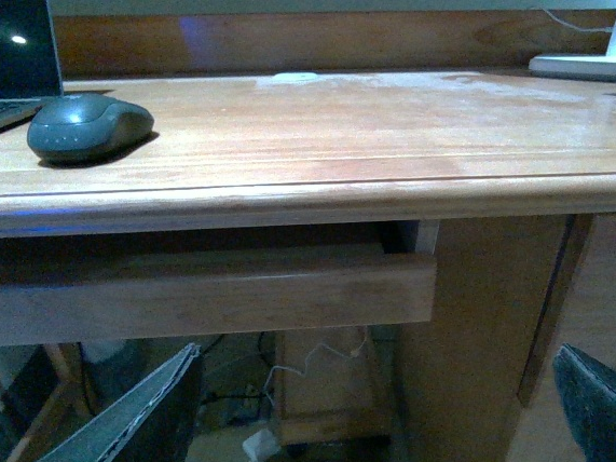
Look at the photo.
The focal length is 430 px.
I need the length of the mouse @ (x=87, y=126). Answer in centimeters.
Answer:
8.5 cm.
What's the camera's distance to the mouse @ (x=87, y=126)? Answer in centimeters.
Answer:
27.5 cm.
